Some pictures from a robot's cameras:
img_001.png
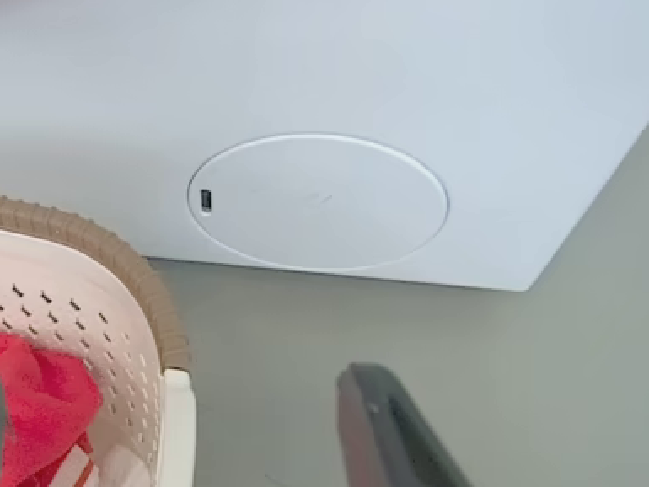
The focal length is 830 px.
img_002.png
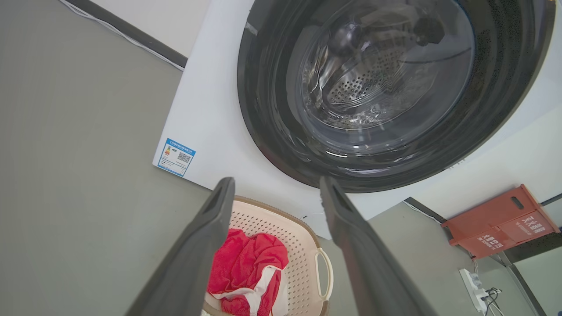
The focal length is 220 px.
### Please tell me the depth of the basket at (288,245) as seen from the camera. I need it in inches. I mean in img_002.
22.3

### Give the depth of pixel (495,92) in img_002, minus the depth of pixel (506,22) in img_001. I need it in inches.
3.4

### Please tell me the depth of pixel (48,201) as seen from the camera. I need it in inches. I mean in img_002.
15.4

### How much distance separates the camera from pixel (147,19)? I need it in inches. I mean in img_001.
10.2

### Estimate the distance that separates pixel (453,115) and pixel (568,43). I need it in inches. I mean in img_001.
1.9

